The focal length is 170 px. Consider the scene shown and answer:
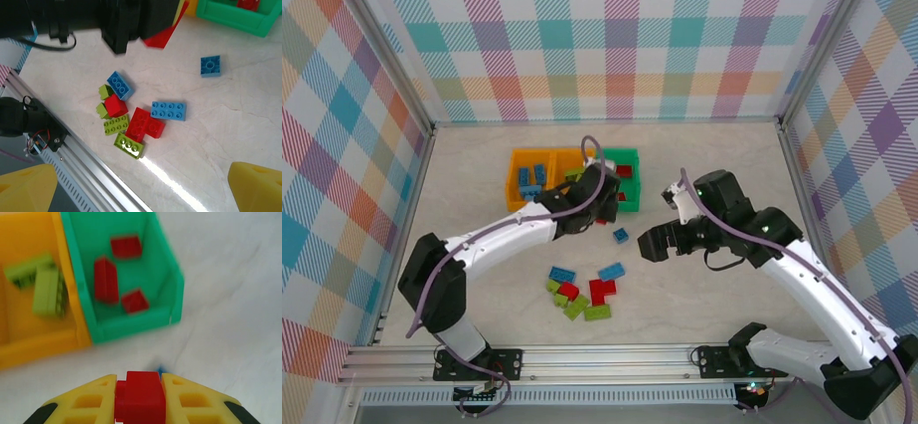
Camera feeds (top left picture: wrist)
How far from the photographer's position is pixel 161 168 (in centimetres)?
33.0

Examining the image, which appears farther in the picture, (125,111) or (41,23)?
(125,111)

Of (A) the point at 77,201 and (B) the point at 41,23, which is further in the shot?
(A) the point at 77,201

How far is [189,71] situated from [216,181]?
20.0cm

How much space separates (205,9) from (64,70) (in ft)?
1.317

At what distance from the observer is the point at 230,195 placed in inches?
10.69

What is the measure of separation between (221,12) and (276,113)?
182mm

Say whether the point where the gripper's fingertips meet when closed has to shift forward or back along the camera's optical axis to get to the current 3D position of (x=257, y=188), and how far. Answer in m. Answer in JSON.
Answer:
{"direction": "back", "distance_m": 0.021}

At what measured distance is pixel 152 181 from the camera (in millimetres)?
334

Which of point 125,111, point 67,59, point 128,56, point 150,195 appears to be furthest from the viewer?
point 67,59

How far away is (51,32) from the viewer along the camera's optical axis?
13.3 cm

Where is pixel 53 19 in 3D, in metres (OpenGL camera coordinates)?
(-0.062, 0.064, -0.125)

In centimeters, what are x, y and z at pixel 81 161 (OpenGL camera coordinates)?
(-14.0, -13.4, -42.3)

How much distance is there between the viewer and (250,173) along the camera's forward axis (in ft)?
0.248

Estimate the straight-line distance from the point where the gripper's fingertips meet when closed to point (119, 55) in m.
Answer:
0.102

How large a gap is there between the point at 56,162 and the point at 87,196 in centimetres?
13.4

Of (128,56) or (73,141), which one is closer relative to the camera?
(128,56)

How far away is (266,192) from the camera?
0.219ft

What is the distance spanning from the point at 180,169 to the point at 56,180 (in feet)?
0.854

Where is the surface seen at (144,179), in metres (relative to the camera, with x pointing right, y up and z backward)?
(0.012, -0.144, -0.341)

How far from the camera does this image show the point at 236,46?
0.302 meters

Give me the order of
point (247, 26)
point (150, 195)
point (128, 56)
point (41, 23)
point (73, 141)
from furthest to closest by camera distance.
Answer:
point (73, 141) > point (128, 56) > point (150, 195) > point (247, 26) > point (41, 23)

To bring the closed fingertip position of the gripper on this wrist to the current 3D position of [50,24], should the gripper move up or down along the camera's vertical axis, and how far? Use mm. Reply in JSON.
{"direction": "up", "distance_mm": 96}

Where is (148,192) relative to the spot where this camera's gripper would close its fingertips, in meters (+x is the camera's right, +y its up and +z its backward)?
(0.017, -0.132, -0.241)

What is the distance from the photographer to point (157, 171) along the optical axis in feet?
1.091

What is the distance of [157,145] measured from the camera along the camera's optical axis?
34.0 cm

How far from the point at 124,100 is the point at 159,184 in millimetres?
185
